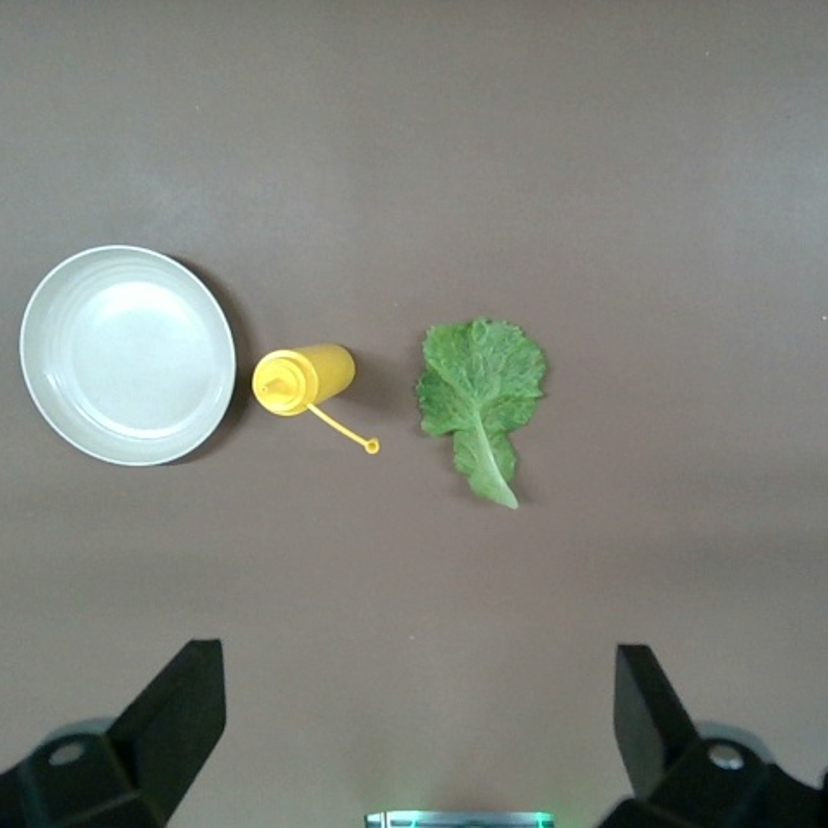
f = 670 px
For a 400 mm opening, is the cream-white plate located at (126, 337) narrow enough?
Yes
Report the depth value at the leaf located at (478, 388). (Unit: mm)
593 mm
